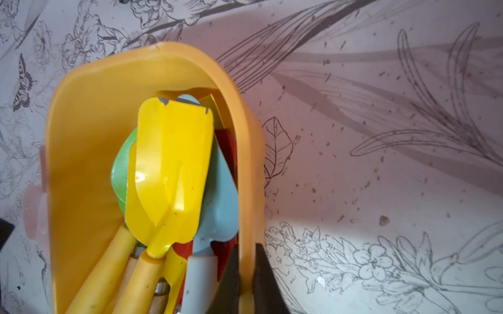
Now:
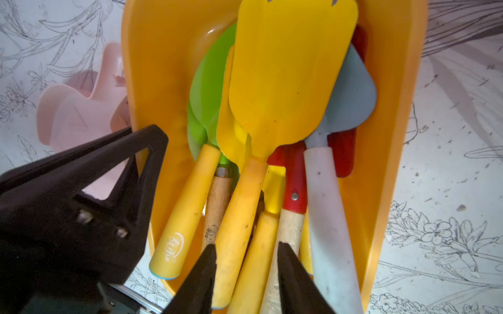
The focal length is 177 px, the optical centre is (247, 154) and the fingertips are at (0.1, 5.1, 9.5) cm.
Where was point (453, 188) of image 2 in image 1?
[360, 197]
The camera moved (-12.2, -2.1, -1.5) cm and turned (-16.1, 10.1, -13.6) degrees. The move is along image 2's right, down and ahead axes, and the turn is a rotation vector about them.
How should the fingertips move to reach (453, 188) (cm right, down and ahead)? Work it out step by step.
Match in image 1: (360, 197)
Lens distortion: small
With the camera's turn undone = (360, 197) rotated by (16.1, -10.1, 13.6) degrees = (311, 164)
Shift in x = 311 − 453 = -142 px
Pixels from centre = 311 − 247 = 64 px
Depth = (focal length × move right − pixels from centre × move ahead) / shift = (177 × (-12.2) − 64 × (-1.5)) / (-142) = (-2159.4 − (-96)) / (-142) = -2063.4 / (-142) = 14.5 cm
Right of the camera = (x − centre x) × depth / focal length = (453 − 247) × 14.5 / 177 = 16.9 cm
Down from the camera = (y − centre y) × depth / focal length = (188 − 154) × 14.5 / 177 = 2.8 cm
Offset = (right, down, depth) − fingertips = (16.9, 2.8, 14.5) − (0.1, 5.1, 9.5) = (16.8, -2.3, 5.0) cm
Between the fingers? no
